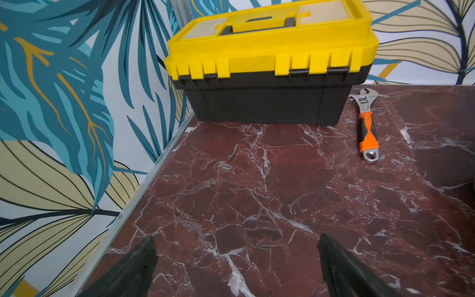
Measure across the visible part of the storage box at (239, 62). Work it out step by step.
Actual span ≈ 34.4 cm
Endpoints: (164, 62), (372, 62)
Span in pixels = 372 - 164 = 208 px
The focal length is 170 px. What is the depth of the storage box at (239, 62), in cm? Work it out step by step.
Depth = focal length · actual span / span in pixels = 170 · 34.4 / 208 = 28.1 cm
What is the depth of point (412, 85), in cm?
38.9
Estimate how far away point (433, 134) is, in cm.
30.2
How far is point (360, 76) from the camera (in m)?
0.253
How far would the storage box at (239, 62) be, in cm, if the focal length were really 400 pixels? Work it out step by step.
Depth = focal length · actual span / span in pixels = 400 · 34.4 / 208 = 66.2 cm
